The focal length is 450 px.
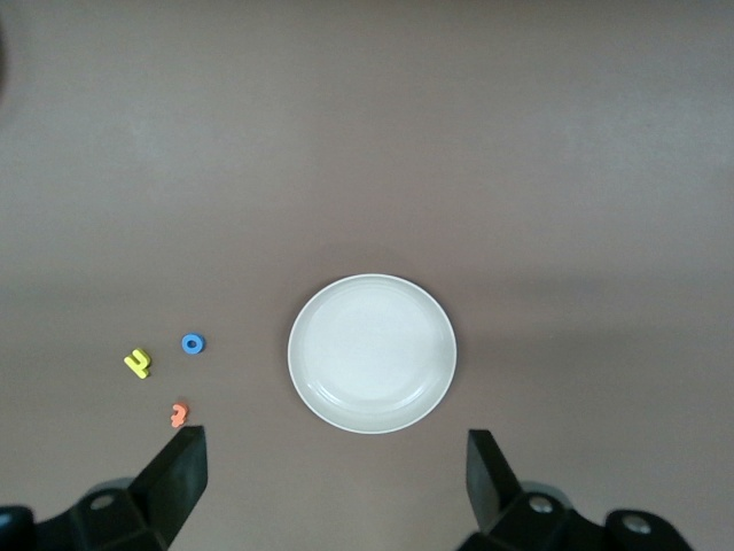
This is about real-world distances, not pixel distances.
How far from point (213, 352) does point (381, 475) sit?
0.877 feet

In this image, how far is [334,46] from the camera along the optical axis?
0.484 m

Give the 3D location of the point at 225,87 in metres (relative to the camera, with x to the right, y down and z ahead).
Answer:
(-0.161, -0.211, 0.492)

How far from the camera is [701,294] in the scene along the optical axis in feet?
1.746

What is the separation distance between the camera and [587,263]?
1.727 feet

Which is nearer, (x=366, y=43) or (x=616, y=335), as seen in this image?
(x=366, y=43)

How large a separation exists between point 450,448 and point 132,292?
44.1 centimetres

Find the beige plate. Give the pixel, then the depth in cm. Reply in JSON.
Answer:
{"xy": [373, 355], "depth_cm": 54.2}

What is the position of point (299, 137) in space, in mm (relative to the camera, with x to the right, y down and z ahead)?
(-79, -158, 501)

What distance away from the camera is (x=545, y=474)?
22.65 inches

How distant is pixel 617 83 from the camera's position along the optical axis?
0.490 metres

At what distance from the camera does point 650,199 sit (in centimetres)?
51.2

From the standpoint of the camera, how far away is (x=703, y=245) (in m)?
0.522

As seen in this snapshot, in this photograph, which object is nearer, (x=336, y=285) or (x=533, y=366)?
(x=336, y=285)

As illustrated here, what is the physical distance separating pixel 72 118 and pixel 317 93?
280 mm

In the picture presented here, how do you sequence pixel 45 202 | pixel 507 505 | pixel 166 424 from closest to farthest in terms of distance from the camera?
pixel 507 505 → pixel 45 202 → pixel 166 424

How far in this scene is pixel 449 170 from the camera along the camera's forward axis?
1.665ft

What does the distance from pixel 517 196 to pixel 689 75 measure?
0.746 feet
